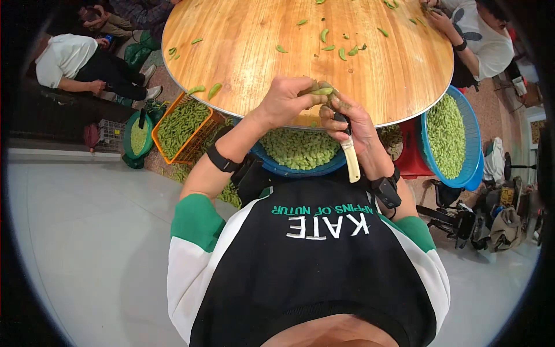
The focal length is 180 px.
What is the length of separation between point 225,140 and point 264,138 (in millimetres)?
336

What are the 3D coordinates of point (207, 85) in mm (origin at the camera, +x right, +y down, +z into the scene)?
(-184, -209, 391)

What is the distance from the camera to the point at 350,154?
0.990ft

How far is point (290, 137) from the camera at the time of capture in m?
0.562

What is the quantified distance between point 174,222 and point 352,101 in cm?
37.3

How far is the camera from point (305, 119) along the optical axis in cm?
36.4

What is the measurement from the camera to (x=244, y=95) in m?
0.381

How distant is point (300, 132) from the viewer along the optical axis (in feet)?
1.857

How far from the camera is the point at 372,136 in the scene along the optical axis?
0.906 feet

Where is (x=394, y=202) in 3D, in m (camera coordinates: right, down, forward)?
(0.216, 0.066, 0.280)

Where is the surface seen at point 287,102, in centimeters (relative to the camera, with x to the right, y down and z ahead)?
(1.1, -9.8, 25.5)

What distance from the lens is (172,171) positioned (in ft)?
3.971

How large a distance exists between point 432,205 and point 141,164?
2.422m

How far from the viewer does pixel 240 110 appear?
382mm

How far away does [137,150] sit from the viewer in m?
1.121

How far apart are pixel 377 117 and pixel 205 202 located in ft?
1.304

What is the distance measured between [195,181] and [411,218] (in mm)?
430
